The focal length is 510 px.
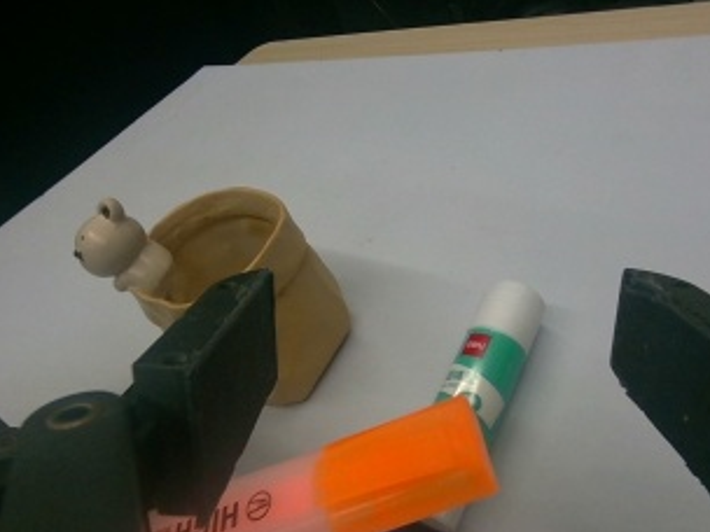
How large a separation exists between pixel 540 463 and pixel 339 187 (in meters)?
0.223

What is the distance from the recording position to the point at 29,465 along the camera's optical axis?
0.186ft

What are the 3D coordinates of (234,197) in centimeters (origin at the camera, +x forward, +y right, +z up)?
(23.5, -5.4, 3.1)

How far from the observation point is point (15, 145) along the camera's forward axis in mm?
1007

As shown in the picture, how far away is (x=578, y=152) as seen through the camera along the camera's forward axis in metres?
0.277

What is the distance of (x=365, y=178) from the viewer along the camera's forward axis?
34.1cm

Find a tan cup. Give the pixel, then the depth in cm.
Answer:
(309, 323), 21.8 cm

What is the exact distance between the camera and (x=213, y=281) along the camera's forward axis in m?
0.258

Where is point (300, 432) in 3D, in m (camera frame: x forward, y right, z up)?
(0.224, -0.024, -0.073)

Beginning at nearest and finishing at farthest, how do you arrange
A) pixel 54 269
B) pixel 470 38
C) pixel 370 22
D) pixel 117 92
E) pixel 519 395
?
pixel 519 395 → pixel 54 269 → pixel 470 38 → pixel 117 92 → pixel 370 22

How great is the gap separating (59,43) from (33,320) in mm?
919

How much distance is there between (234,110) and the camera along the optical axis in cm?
50.5

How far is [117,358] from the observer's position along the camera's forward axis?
0.308m

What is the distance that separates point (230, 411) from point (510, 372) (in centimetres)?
13.0

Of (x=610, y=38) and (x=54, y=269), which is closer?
(x=610, y=38)

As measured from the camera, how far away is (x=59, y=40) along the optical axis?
3.491 ft

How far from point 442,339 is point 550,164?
12.7 centimetres

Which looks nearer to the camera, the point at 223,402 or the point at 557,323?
the point at 223,402
